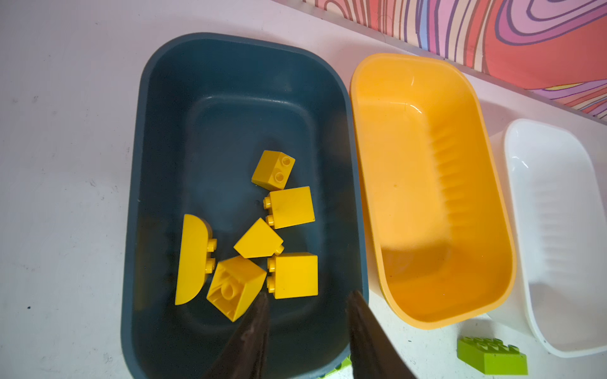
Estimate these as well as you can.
**Would a person facing the camera see the lime green brick at pixel (494,358) to the left of the yellow lego at pixel (239,278)?
A. no
B. yes**
B

**Would the lime green brick at pixel (494,358) appear on the left or right if this photo were shown mirrored?
A. right
B. left**
B

**On a round trip from its current spot to the yellow lego at pixel (239,278) and back, does the gripper's outbound leg head left in the camera view?
A. no
B. yes**
B

